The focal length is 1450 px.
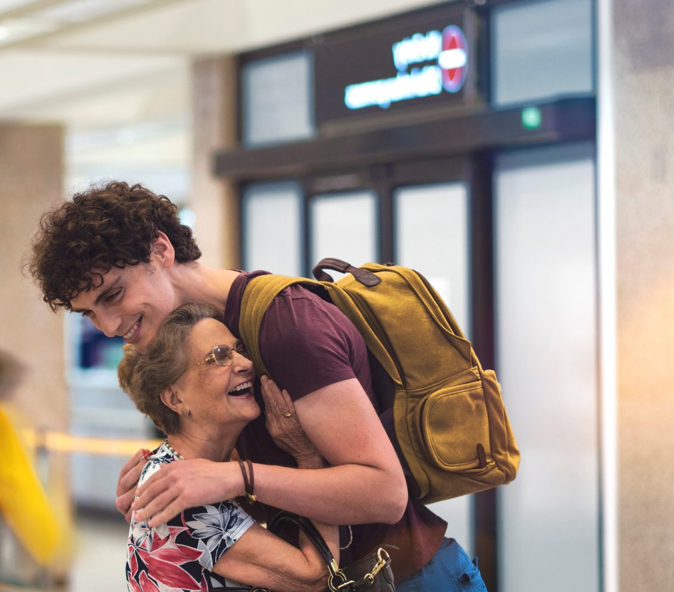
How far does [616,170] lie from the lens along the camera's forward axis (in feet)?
18.4

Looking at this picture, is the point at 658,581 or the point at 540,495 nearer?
the point at 658,581

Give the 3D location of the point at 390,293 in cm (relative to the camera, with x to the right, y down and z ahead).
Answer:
(9, 0, 250)

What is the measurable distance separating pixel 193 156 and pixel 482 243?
8.55 feet

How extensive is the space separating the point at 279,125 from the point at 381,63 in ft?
3.81

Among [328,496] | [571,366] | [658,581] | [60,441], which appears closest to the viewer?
[328,496]

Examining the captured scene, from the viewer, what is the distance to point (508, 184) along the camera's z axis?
700cm

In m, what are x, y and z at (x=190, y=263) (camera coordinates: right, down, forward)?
(-0.25, -0.06, 2.52)

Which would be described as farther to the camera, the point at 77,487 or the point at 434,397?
the point at 77,487

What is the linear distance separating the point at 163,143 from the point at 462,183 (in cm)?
981

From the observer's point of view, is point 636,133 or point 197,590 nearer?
point 197,590

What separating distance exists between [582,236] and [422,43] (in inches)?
52.9

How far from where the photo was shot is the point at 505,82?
6902 mm

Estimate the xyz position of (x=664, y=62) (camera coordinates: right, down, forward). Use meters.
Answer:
(1.22, -0.87, 5.42)

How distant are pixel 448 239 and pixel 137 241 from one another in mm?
5012

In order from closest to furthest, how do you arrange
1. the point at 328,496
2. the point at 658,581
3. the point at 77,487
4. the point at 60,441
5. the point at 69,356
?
the point at 328,496
the point at 658,581
the point at 60,441
the point at 77,487
the point at 69,356

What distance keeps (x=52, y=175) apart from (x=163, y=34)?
13.6 ft

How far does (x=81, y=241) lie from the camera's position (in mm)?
2351

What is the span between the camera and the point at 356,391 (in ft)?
7.44

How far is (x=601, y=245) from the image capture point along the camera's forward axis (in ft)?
21.3

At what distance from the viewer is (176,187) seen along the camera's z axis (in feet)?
64.9

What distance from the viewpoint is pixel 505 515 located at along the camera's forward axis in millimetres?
7020

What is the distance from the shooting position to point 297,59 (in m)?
8.31
